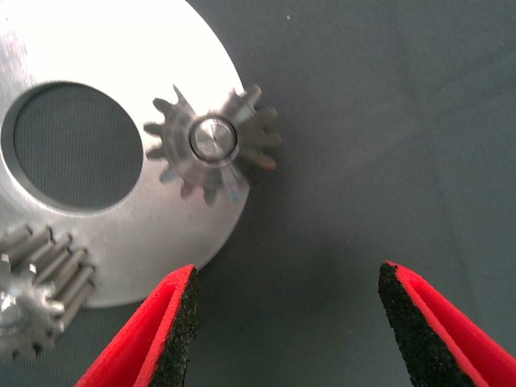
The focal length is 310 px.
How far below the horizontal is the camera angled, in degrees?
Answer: 75
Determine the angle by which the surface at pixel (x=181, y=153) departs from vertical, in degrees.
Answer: 71
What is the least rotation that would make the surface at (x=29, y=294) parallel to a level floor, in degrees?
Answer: 4
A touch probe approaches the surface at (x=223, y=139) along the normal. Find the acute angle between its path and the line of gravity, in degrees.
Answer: 13
